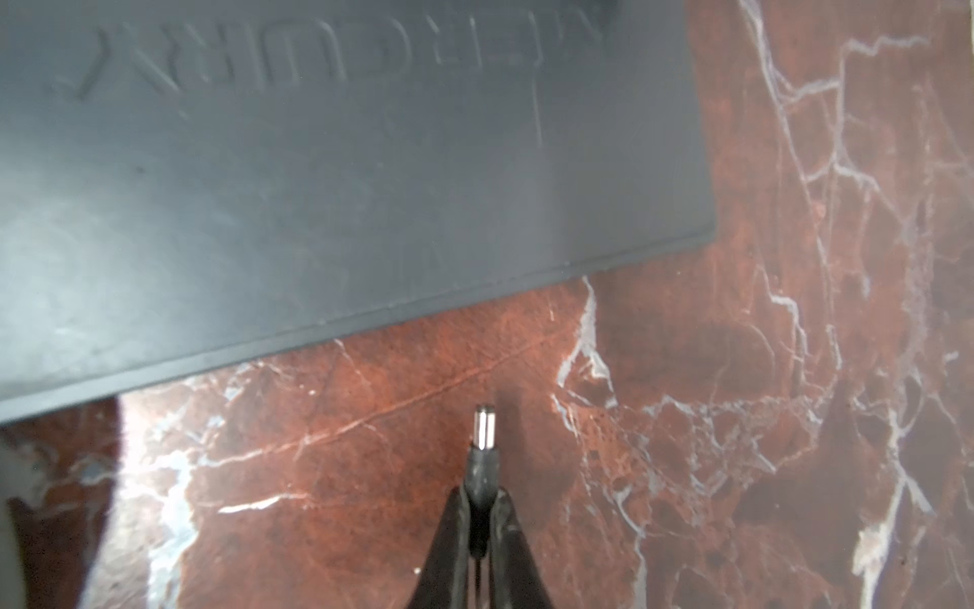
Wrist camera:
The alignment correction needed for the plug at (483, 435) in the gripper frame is 0.00m to the right and 0.02m up.
